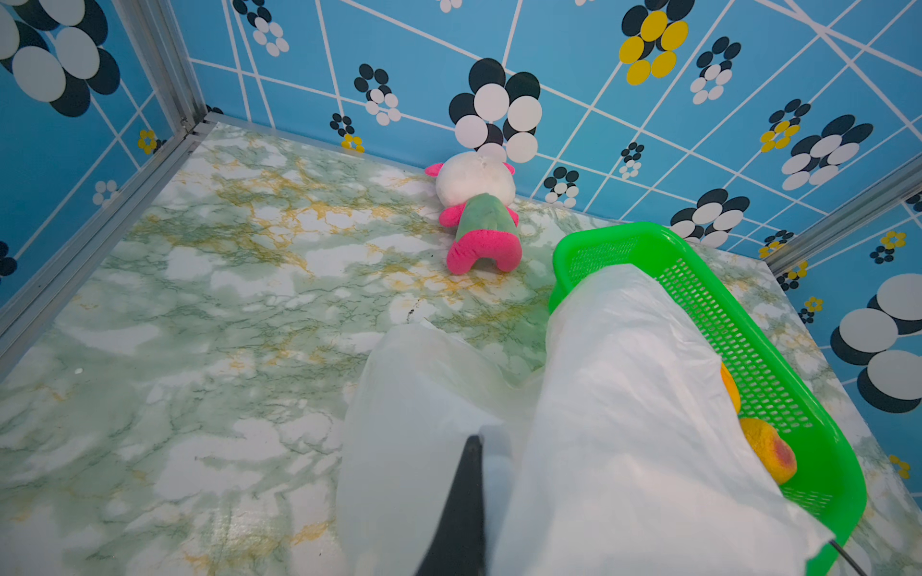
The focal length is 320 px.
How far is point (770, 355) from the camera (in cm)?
41.6
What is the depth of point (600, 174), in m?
0.599
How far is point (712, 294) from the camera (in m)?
0.466
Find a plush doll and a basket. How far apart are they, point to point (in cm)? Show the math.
Plush doll: at (475, 186), depth ≈ 46.1 cm
Basket: at (827, 488), depth ≈ 34.9 cm
Difference across the image ≈ 50.7 cm
Depth difference = 46.1 − 34.9 = 11.2 cm
Distance = √(difference across the image² + depth difference²) = √(50.7² + 11.2²) = 51.9 cm
